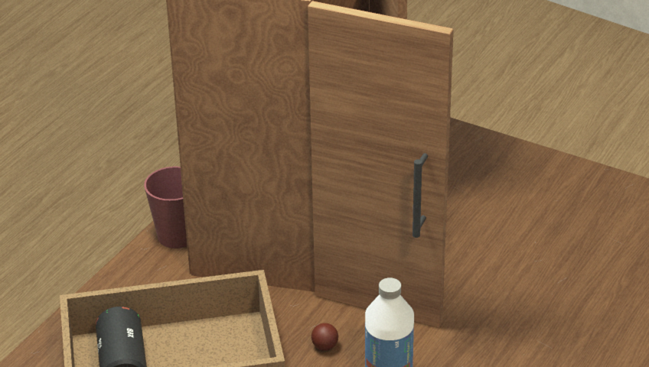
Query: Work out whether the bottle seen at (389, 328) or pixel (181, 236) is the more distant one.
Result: pixel (181, 236)
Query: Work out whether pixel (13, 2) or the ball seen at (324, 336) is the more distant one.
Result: pixel (13, 2)
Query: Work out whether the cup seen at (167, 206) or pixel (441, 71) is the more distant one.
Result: the cup seen at (167, 206)
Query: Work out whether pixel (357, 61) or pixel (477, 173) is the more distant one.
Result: pixel (477, 173)
